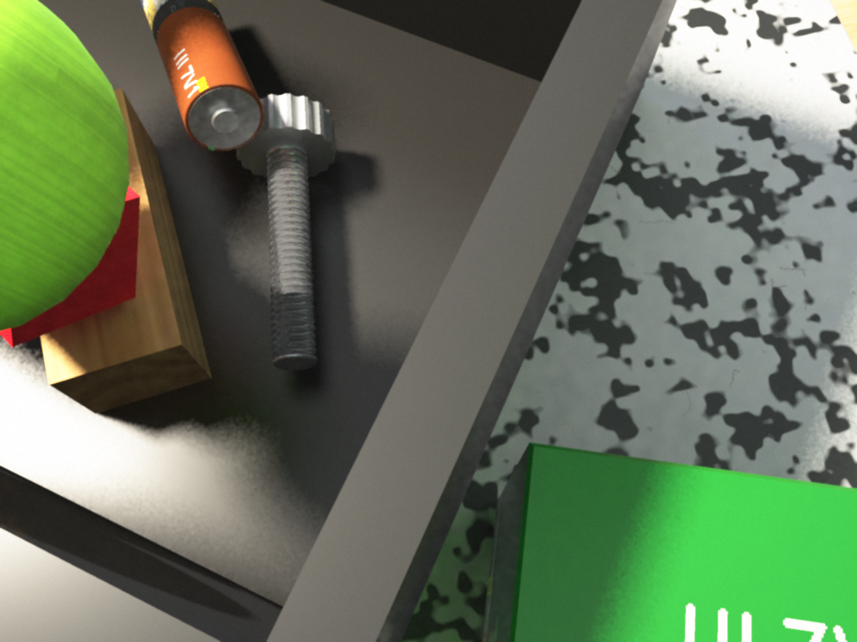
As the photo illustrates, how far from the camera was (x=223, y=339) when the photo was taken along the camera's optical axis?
23.0 cm

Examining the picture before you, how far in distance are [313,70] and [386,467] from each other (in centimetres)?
19.4

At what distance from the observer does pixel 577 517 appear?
0.141 metres

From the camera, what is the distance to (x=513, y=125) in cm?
25.5

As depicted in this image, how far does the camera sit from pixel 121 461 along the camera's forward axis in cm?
21.7

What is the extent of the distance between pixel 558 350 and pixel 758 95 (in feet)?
0.370

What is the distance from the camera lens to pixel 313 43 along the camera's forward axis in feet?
0.874

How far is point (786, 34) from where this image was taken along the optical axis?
0.271 meters

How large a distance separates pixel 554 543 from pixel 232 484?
10.6 cm

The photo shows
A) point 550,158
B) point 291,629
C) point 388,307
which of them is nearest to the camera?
point 291,629

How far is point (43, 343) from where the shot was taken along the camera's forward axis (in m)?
0.199

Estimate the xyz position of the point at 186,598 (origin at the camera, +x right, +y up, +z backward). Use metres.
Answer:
(-0.036, -0.041, -0.118)

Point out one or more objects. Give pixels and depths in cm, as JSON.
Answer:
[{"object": "bolt", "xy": [288, 160], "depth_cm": 22.8}]

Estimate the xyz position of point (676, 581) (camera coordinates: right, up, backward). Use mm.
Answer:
(42, -45, -137)

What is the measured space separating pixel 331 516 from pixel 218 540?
125 millimetres

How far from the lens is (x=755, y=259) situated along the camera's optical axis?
0.242 meters

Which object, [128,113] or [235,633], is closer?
[235,633]
